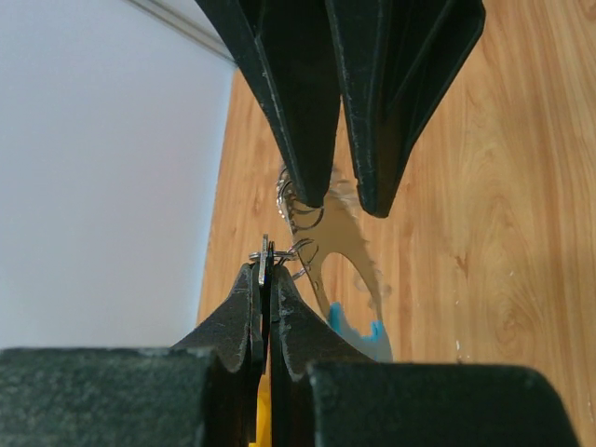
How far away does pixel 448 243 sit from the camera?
408mm

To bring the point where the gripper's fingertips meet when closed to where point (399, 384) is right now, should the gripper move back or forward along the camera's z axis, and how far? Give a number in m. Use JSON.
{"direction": "back", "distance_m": 0.115}

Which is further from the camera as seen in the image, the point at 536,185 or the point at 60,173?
the point at 60,173

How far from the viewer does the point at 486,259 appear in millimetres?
376

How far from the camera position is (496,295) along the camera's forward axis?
0.36 metres

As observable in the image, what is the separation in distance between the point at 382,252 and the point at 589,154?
8.17 inches

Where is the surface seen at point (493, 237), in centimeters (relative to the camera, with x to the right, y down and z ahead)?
(17.7, 1.2, 37.8)

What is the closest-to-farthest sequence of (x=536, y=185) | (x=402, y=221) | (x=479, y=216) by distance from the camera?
1. (x=536, y=185)
2. (x=479, y=216)
3. (x=402, y=221)

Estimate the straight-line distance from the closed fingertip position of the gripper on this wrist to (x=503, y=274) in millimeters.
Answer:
287

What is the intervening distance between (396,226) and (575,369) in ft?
0.68

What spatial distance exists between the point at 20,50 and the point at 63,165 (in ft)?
0.67

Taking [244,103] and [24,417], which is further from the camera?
[244,103]

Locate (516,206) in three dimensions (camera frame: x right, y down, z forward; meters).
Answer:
(0.193, -0.015, 0.370)

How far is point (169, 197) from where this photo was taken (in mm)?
771

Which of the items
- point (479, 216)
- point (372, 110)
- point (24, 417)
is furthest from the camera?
point (479, 216)

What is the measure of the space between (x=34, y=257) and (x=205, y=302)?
0.949 feet

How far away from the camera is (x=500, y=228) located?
376 millimetres

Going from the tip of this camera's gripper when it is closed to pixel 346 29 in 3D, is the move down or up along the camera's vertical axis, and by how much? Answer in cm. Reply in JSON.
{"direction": "up", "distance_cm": 7.3}

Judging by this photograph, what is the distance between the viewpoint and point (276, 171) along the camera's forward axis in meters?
0.67

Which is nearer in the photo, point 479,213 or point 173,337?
point 479,213

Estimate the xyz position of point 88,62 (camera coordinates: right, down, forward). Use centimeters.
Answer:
(-38.6, -29.6, 71.3)

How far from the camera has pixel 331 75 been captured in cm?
16.3

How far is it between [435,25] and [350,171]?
1.341 ft

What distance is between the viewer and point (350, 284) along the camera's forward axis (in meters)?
0.49

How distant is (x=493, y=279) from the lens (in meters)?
0.37

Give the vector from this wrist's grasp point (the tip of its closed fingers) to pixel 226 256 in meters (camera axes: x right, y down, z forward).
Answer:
(-0.116, 0.040, 0.566)

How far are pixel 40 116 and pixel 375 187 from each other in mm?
701
